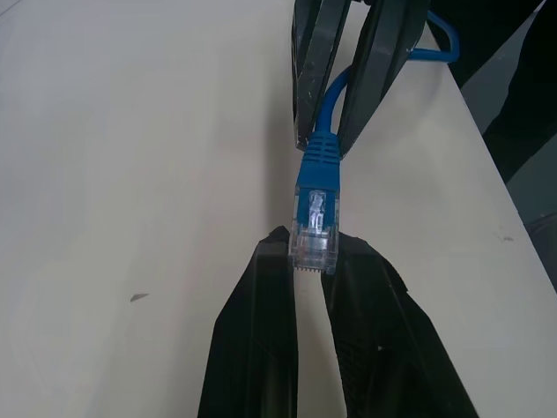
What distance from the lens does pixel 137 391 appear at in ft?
0.41

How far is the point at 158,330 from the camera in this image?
137 millimetres

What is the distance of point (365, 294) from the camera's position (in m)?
0.07

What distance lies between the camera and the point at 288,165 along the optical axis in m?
0.19

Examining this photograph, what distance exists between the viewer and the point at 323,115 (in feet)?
0.34

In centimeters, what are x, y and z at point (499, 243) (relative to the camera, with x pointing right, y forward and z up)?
(10.3, 16.0, -1.6)

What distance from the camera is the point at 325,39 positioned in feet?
0.34

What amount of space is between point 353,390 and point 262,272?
0.03m

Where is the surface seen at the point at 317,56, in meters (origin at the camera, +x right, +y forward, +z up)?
(0.012, 0.103, 0.045)

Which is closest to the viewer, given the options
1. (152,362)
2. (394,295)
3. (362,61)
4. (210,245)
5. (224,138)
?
(394,295)

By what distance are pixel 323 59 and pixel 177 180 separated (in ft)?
0.37

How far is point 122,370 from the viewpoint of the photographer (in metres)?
0.13

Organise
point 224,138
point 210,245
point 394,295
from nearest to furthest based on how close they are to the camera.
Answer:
point 394,295 → point 210,245 → point 224,138

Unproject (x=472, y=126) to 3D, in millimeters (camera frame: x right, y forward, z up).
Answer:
(122, 216, 52)

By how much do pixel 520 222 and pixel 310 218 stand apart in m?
0.14

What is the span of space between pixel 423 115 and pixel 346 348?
19.1 centimetres

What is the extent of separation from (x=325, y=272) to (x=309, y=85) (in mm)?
56

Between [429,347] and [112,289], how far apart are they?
13.3 cm

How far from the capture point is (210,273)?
152 mm

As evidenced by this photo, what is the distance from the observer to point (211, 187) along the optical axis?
0.604ft

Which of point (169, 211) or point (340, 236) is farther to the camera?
point (169, 211)

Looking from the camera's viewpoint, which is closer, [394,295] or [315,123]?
[394,295]

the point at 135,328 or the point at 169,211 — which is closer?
the point at 135,328
